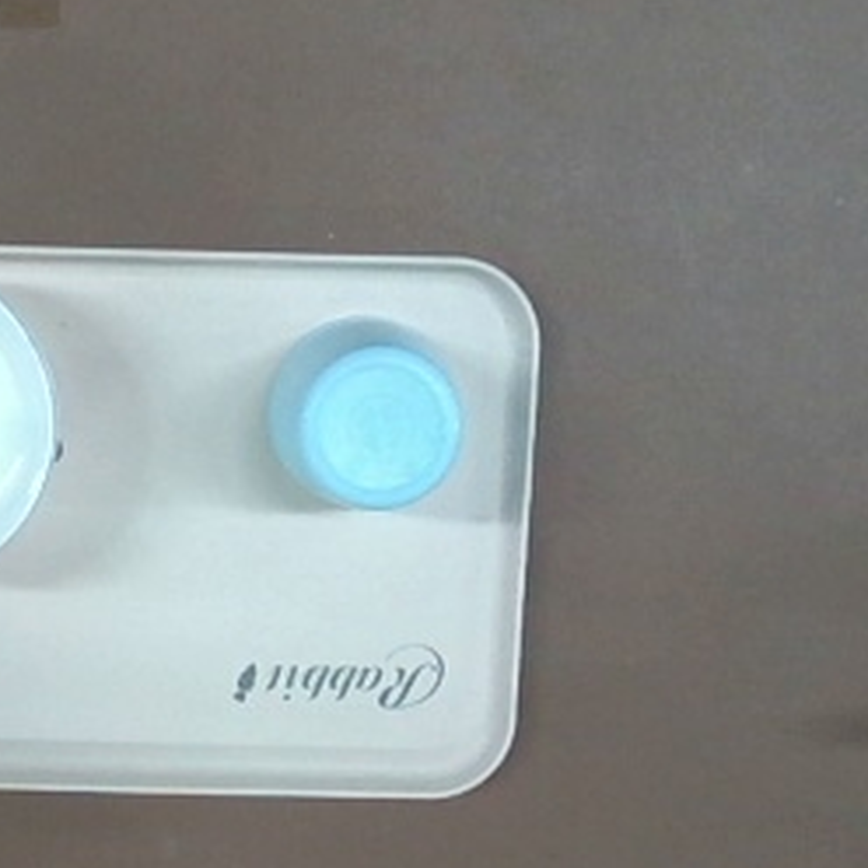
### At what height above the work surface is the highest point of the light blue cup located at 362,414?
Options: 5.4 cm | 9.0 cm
9.0 cm

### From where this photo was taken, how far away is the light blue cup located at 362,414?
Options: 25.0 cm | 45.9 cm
45.9 cm

